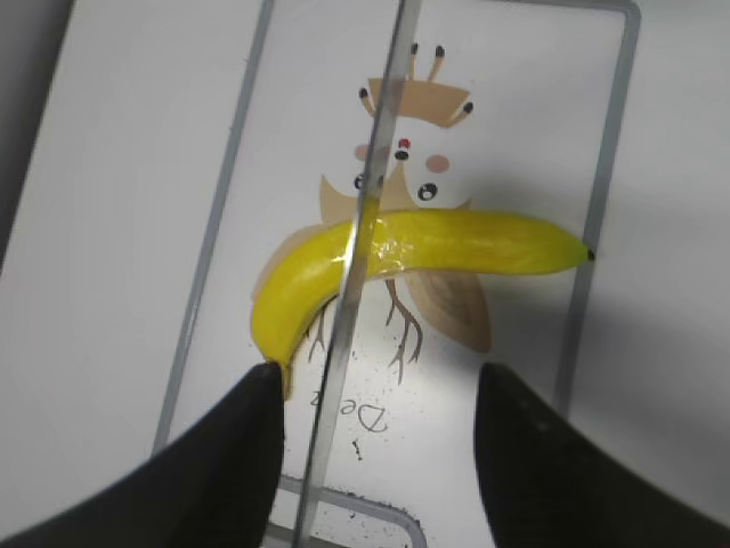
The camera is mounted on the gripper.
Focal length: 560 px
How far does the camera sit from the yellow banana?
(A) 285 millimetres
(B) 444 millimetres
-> A
